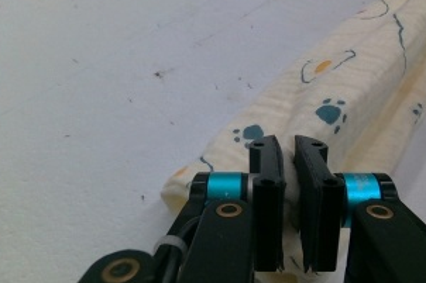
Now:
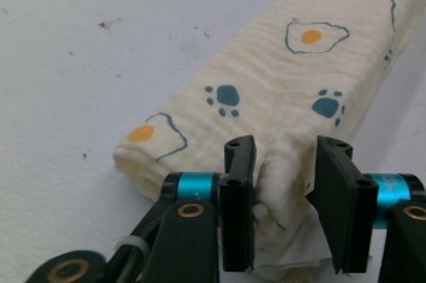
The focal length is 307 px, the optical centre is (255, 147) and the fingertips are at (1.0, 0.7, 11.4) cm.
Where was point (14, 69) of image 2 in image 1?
[83, 114]
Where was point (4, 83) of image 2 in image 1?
[75, 127]
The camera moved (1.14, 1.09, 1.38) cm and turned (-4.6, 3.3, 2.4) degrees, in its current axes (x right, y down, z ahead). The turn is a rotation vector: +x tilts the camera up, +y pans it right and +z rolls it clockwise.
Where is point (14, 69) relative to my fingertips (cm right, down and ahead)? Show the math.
In image 1: (83, 114)
Lens distortion: small
Without the rotation = (83, 114) rotated by (4.6, -3.3, -2.4) degrees = (55, 95)
Disparity in x = 55 - 14 = 41 px
Pixels from centre = 55 - 255 = -200 px
Depth = (focal length * move right - pixels from centre * move ahead) / disparity = (307 * 1.14 - (-200) * 1.38) / 41 = (349.98 - (-276)) / 41 = 625.98 / 41 = 15.3 cm
Right of the camera = (x - centre x) * depth / focal length = (14 - 255) * 15.3 / 307 = -12.0 cm
Down from the camera = (y - centre y) * depth / focal length = (69 - 147) * 15.3 / 307 = -3.9 cm
From the fingertips = (right, down, depth) - fingertips = (-12.0, -3.9, 15.3) - (1.0, 0.7, 11.4) = (-13.0, -4.6, 3.9) cm
Would closing now pinch that exact spot? no
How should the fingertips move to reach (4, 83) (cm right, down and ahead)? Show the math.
In image 1: (75, 127)
Lens distortion: small
Without the rotation = (75, 127) rotated by (4.6, -3.3, -2.4) degrees = (48, 109)
Disparity in x = 48 - 4 = 44 px
Pixels from centre = 48 - 255 = -207 px
Depth = (focal length * move right - pixels from centre * move ahead) / disparity = (307 * 1.14 - (-207) * 1.38) / 44 = (349.98 - (-285.66)) / 44 = 635.64 / 44 = 14.4 cm
Right of the camera: about -11.9 cm
Down from the camera: about -3.1 cm
From the fingertips = (right, down, depth) - fingertips = (-11.9, -3.1, 14.4) - (1.0, 0.7, 11.4) = (-12.9, -3.8, 3.0) cm
Would closing now pinch that exact spot? no
